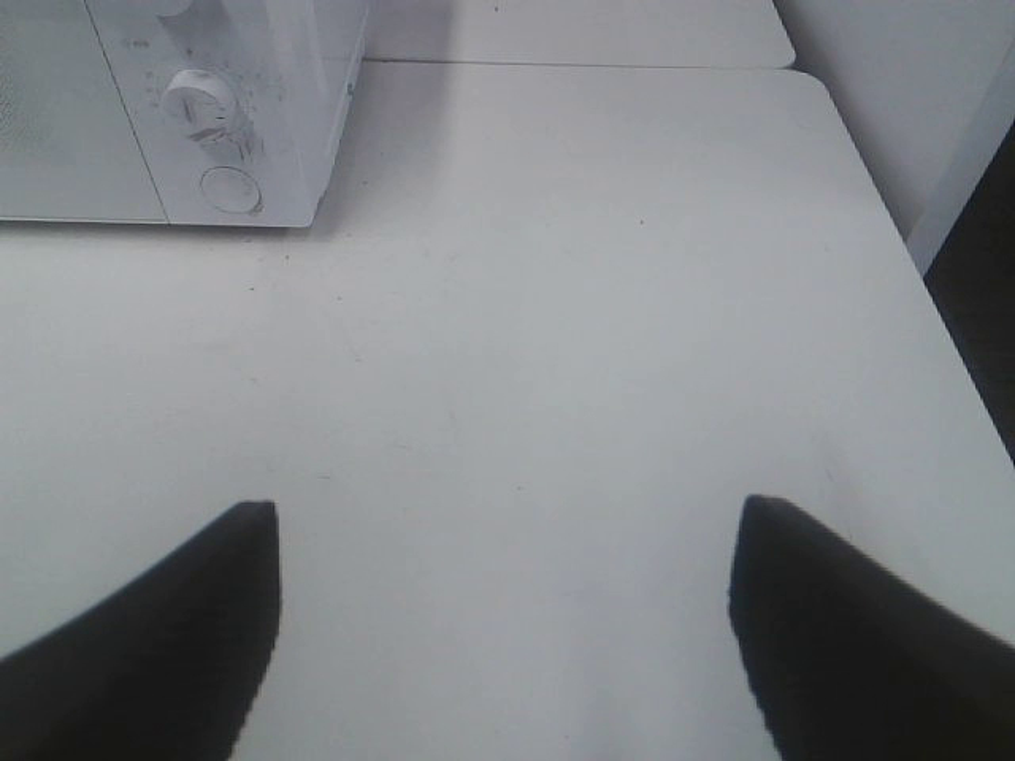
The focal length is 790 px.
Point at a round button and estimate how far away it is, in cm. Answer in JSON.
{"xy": [230, 189], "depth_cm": 49.3}
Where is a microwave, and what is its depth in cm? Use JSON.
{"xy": [160, 111], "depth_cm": 45.2}
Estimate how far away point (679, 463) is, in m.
0.417
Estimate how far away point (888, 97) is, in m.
0.605
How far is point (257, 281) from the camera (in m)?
0.506
